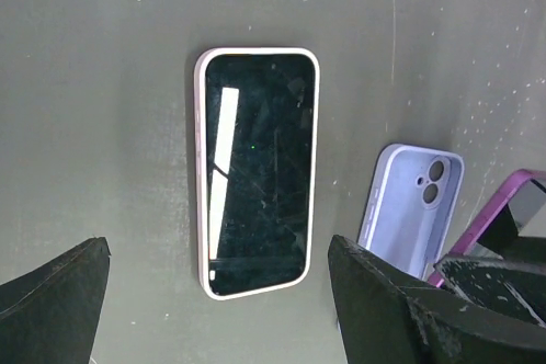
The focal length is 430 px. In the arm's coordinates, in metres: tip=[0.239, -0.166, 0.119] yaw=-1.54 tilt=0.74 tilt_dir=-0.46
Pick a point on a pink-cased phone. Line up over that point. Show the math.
Pink-cased phone: at (519, 179)
Where the gripper would land: (145, 188)
Error right in the picture: about 0.180 m
Error up in the picture: about 0.007 m
Picture right, in the arm's axes = (cos(yaw), sin(yaw)) = (cos(-1.54), sin(-1.54)) = (0.031, -1.000)
Picture up, in the arm's axes = (-sin(yaw), cos(yaw)) = (1.000, 0.031)
Move = error right * picture right + error up * picture up = 0.180 * (0.031, -1.000) + 0.007 * (1.000, 0.031) = (0.013, -0.180) m
Goal = tip + move = (0.239, -0.166) + (0.013, -0.180) = (0.252, -0.346) m
Length of the move = sqrt(0.013^2 + (-0.180)^2) = 0.180 m
Lined up already (within 0.02 m)? 0.180 >= 0.02, so no
